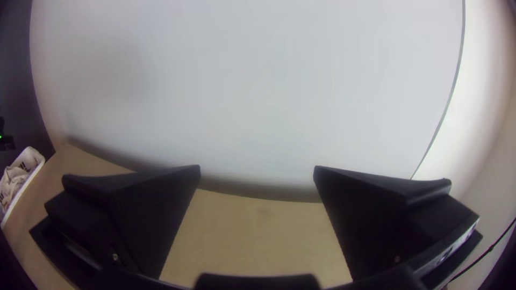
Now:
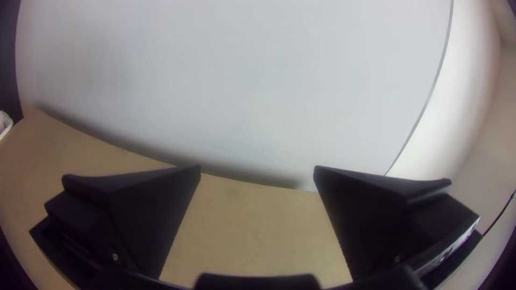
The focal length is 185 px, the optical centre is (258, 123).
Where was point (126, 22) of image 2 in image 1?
[141, 60]
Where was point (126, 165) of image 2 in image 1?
hidden
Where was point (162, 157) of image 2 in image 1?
hidden
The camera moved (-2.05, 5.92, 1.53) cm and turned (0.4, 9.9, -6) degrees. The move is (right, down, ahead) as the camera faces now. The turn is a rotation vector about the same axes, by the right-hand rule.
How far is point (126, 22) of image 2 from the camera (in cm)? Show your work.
Same point in image 1: (141, 60)
Lens distortion: too large to triangulate
Depth by eye ≈ 33.3 cm
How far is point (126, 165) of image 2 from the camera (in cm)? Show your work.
Same point in image 1: hidden, so can't triangulate
Depth by eye ≈ 35.2 cm
